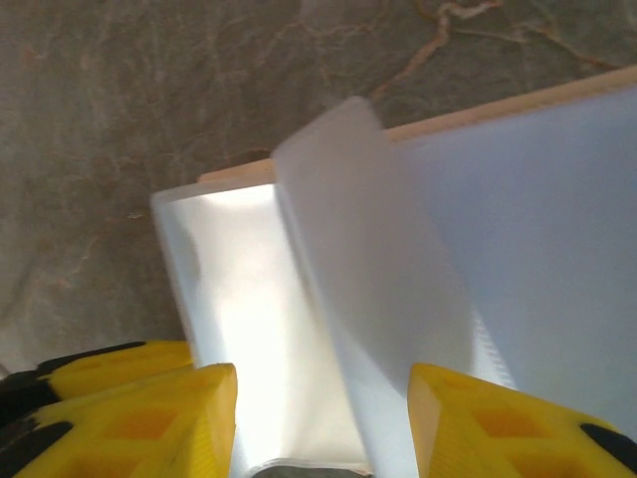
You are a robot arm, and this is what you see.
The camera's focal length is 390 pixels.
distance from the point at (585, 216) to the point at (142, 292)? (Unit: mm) 194 millimetres
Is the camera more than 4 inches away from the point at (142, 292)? yes
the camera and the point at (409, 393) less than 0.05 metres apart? no
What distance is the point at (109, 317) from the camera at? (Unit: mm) 229 millimetres
